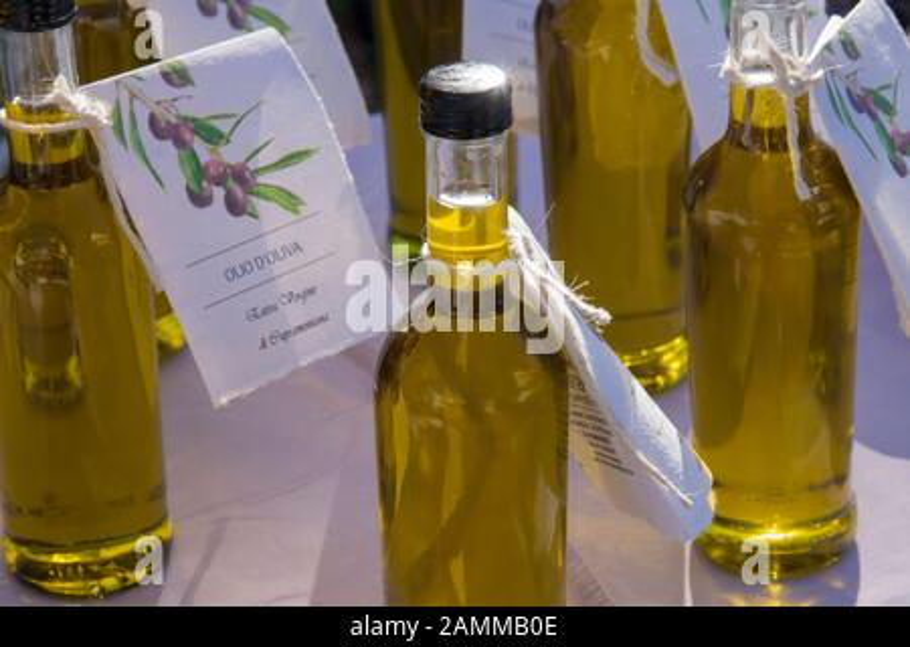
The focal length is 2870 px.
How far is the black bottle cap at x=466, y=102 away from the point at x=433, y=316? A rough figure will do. Estimated: 0.09 meters.
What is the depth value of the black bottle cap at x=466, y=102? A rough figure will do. Depth: 0.92 meters.
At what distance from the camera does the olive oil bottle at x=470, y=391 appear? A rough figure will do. Approximately 0.97 meters.
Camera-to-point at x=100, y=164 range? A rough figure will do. 1.05 meters from the camera.
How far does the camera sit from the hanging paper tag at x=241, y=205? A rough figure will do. That's 1.07 meters.
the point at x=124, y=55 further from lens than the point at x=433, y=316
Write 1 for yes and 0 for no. 1
